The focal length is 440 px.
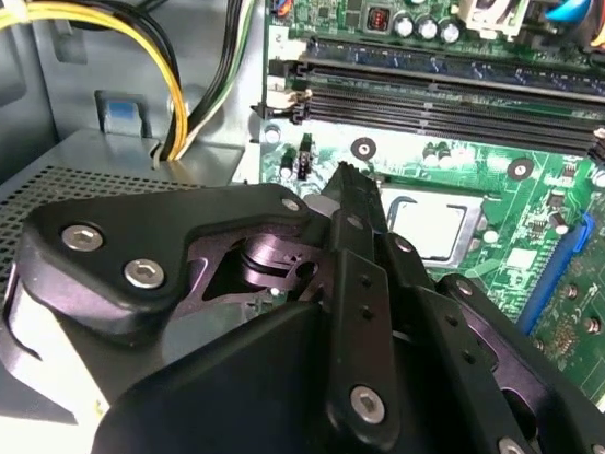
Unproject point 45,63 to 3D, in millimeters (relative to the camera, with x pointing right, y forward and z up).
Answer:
(-122, 207, 78)

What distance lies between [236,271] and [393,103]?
11.2 cm

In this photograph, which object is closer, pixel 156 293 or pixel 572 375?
pixel 156 293

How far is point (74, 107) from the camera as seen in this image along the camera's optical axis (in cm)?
21.9

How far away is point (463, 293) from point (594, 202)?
0.137 metres

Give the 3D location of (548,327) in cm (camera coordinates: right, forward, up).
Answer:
(13.1, 22.5, -5.4)

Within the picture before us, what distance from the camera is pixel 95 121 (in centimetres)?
22.2

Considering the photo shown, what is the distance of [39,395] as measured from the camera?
0.104 metres

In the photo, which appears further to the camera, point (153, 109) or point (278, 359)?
point (153, 109)

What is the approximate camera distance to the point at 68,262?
0.223 feet

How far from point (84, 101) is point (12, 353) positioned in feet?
0.554

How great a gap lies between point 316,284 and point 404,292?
0.022 meters

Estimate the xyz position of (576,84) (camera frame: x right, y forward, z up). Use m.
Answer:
(0.103, 0.158, 0.054)

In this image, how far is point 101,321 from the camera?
69mm

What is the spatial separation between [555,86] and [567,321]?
4.72 inches

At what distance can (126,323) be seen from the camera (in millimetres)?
68

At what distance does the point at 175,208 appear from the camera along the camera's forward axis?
0.092m

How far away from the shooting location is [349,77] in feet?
0.595

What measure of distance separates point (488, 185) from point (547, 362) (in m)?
0.121

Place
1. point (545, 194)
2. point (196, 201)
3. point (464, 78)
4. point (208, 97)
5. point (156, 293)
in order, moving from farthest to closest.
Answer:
point (545, 194), point (208, 97), point (464, 78), point (196, 201), point (156, 293)

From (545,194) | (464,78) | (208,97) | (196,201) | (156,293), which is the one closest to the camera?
(156,293)

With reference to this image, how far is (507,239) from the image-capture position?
0.225 m

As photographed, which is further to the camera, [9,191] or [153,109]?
[153,109]
